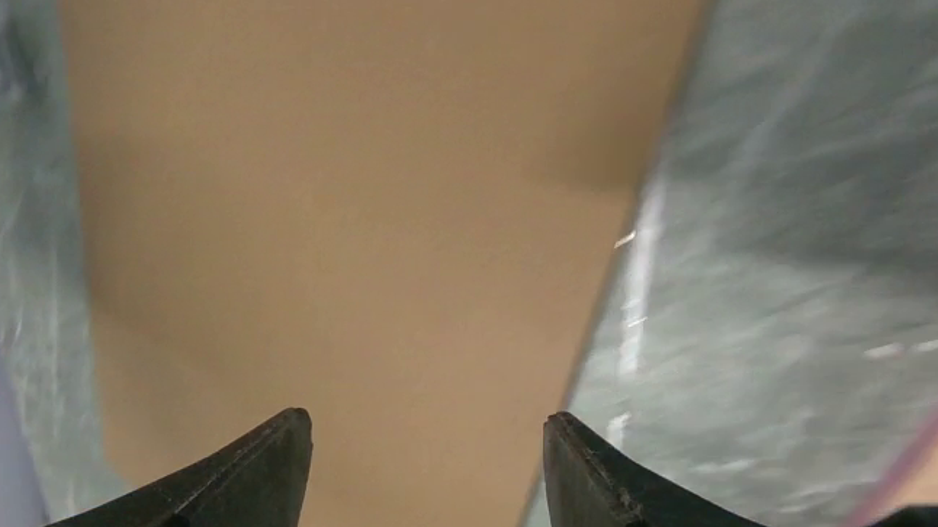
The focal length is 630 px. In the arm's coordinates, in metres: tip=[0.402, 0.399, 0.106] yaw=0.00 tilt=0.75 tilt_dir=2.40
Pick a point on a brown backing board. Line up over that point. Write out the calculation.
Brown backing board: pixel (365, 157)
Where the gripper would land: (581, 317)
Gap right in the image: about -0.091 m
Gap up in the image: about 0.048 m
Image right, in the arm's axes = (cos(yaw), sin(yaw)) = (cos(0.00), sin(0.00)) = (1.000, 0.000)
Image up, in the arm's axes = (-sin(yaw), cos(yaw)) = (0.000, 1.000)
Move = gap right * image right + gap up * image up = -0.091 * (1.000, 0.000) + 0.048 * (0.000, 1.000) = (-0.091, 0.048) m
New position = tip + move = (0.402, 0.399) + (-0.091, 0.048) = (0.311, 0.447) m
Distance to move = sqrt((-0.091)^2 + 0.048^2) = 0.103 m
Lined up before moving (within 0.02 m)? 0.103 >= 0.02, so no
